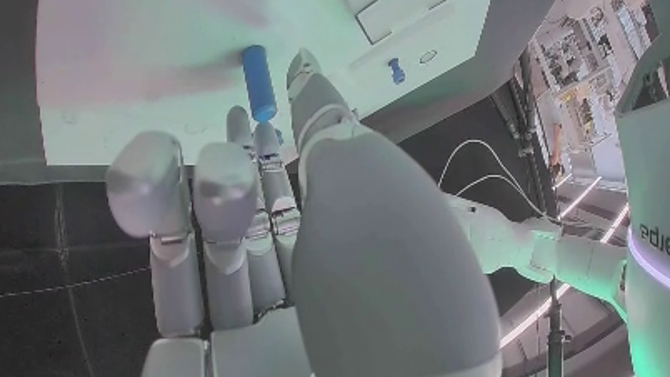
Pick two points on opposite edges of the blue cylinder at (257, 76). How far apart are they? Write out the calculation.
True size ≈ 4.4 cm
Edges: (252, 45), (266, 121)
Apparent size = √((266 − 252)² + (121 − 45)²) = 77 px
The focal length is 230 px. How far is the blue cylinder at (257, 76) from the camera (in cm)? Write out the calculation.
Distance from the camera = focal length × true size ÷ apparent size = 230 × 4.4 ÷ 77 = 13.1 cm
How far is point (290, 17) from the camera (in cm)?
13.7
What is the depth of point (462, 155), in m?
0.680
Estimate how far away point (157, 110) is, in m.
0.158
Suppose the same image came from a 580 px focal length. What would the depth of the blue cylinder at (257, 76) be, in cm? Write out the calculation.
Distance from the camera = focal length × true size ÷ apparent size = 580 × 4.4 ÷ 77 = 33.1 cm
